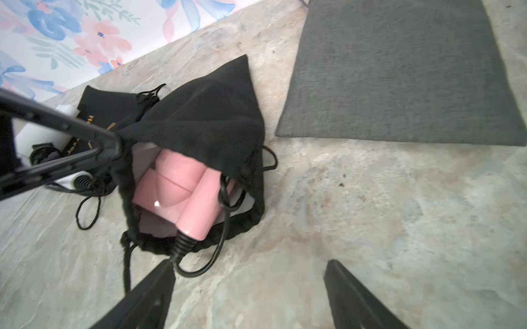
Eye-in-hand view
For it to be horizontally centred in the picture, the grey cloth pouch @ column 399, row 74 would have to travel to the left.
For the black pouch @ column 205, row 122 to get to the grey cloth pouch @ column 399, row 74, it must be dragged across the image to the right.
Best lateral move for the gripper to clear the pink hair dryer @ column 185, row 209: right.
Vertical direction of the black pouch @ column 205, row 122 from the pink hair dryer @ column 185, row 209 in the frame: up
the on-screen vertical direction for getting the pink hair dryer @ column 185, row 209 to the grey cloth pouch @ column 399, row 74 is up
